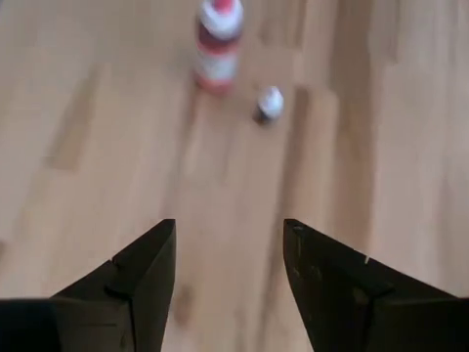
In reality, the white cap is 2.0 cm wide.
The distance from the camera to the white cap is 26.3 cm.
